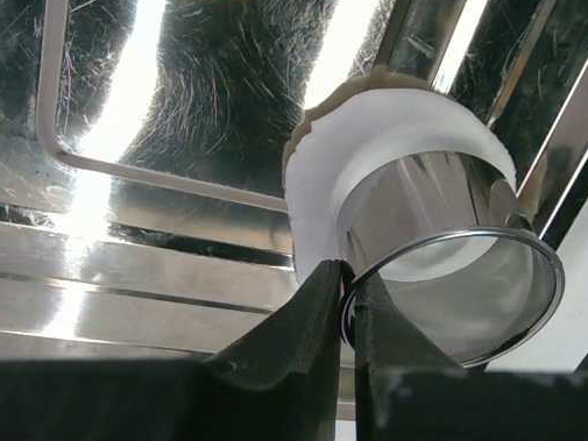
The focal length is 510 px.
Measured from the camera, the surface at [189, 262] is 17.7 centimeters away.
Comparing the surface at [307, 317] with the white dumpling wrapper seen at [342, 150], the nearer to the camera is the surface at [307, 317].
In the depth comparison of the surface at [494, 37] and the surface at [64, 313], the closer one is the surface at [494, 37].
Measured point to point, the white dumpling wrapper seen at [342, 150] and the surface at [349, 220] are 2.2 centimeters apart.
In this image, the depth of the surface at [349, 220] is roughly 14.0 centimeters.
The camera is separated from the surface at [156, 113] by 15.1 centimeters.
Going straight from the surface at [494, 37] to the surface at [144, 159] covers 11.2 centimeters.
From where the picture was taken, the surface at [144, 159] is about 15.7 centimeters away.
